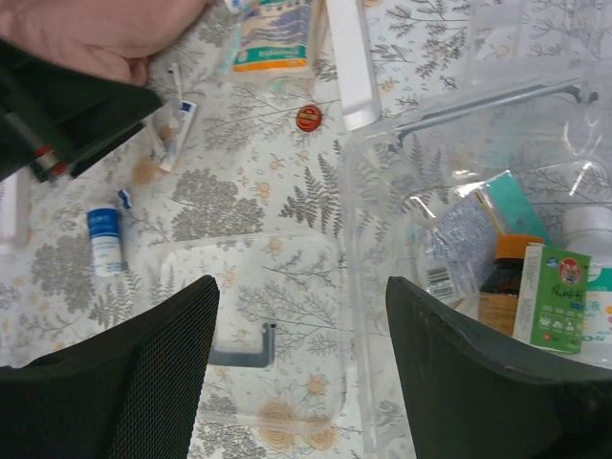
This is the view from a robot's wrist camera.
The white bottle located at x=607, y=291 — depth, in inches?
9.3in

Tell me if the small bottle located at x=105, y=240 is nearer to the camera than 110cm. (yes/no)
Yes

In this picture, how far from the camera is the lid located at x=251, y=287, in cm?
40.4cm

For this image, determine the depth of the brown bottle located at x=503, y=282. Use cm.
26.6cm

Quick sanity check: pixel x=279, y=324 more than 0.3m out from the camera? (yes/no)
Yes

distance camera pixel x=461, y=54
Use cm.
34.9cm

